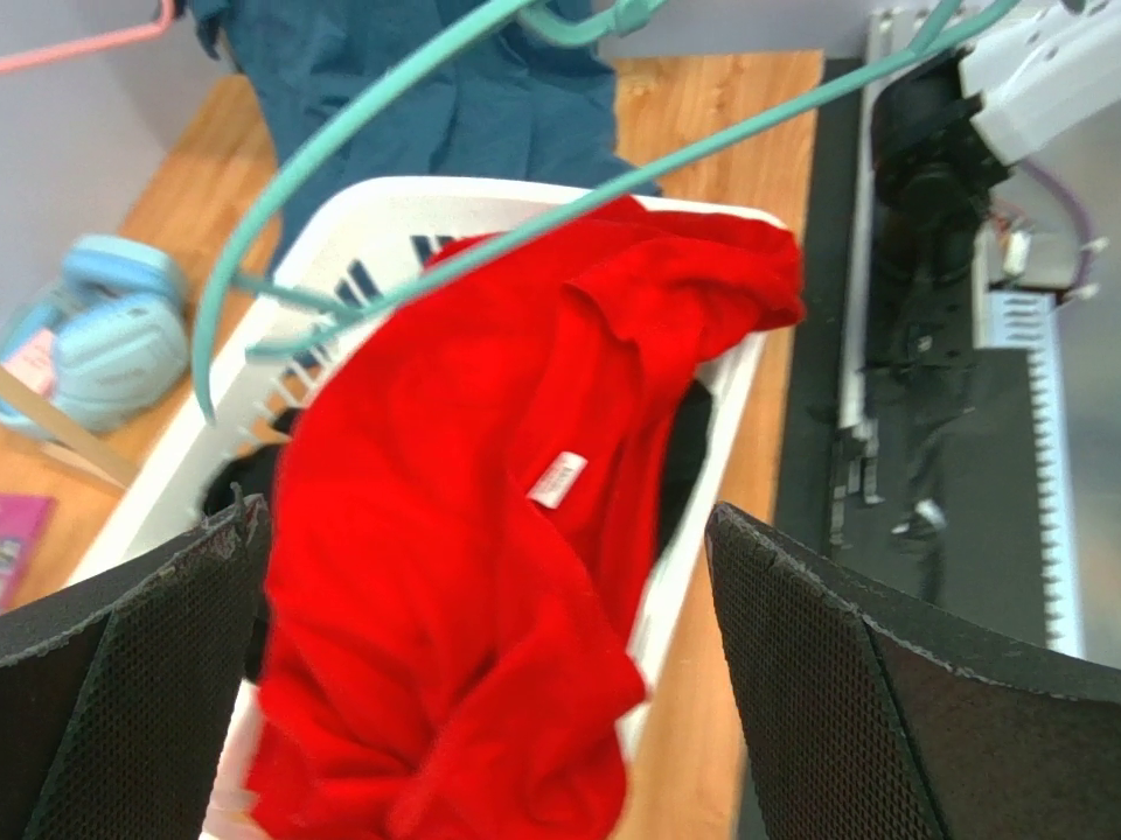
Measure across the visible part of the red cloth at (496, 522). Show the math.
Actual size ≈ 16.9 cm
Endpoints: (287, 446), (646, 577)
Size in pixels = sqrt((646 - 287)^2 + (577 - 446)^2) = 382 px
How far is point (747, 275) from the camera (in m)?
0.348
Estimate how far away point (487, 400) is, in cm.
37.0
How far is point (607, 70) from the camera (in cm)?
74.0
